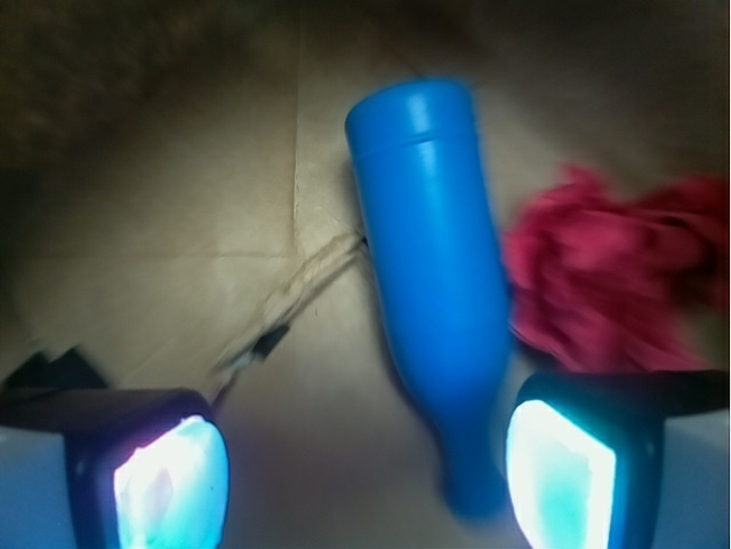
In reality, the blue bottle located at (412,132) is 0.034 m wide.
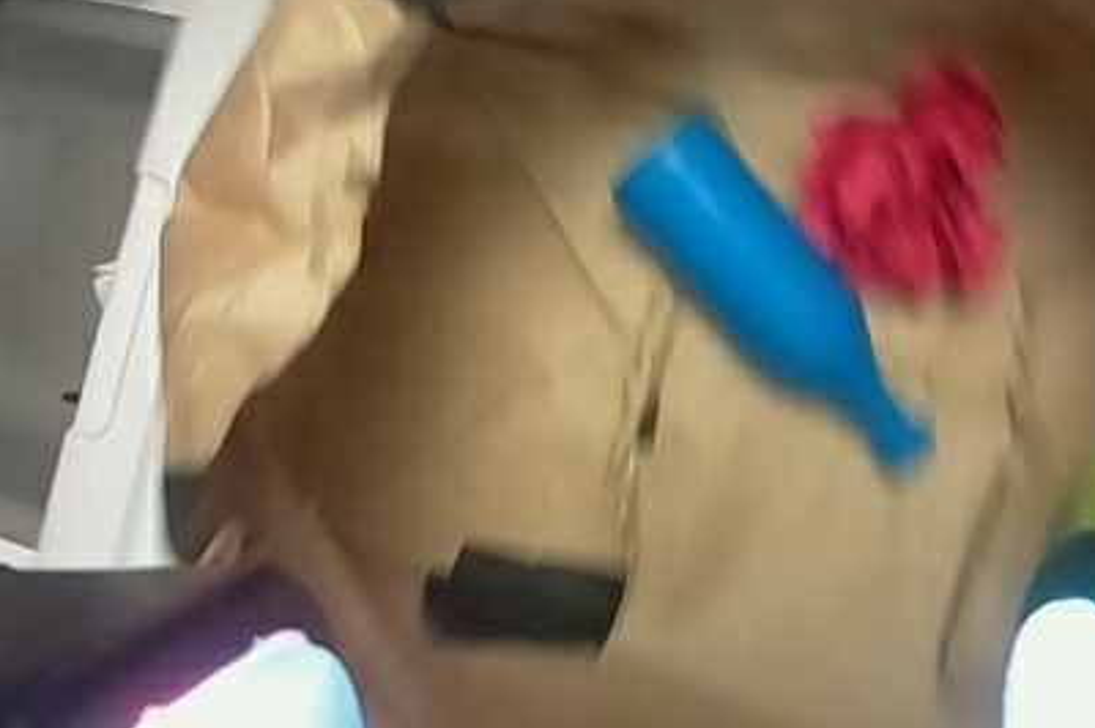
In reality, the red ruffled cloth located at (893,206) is 0.050 m wide.
